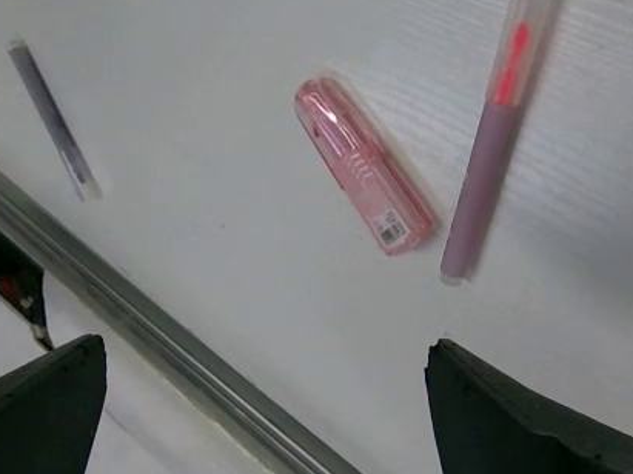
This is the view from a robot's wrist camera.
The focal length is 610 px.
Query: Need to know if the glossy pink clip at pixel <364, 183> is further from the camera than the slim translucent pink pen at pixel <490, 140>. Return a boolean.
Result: true
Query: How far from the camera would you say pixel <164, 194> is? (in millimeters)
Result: about 380 millimeters
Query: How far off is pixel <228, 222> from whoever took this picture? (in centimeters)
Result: about 35.0 centimeters
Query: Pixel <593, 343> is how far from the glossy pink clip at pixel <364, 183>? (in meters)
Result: about 0.111 meters
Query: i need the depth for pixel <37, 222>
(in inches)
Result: about 20.8 inches
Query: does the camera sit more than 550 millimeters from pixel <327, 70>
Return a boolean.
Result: false
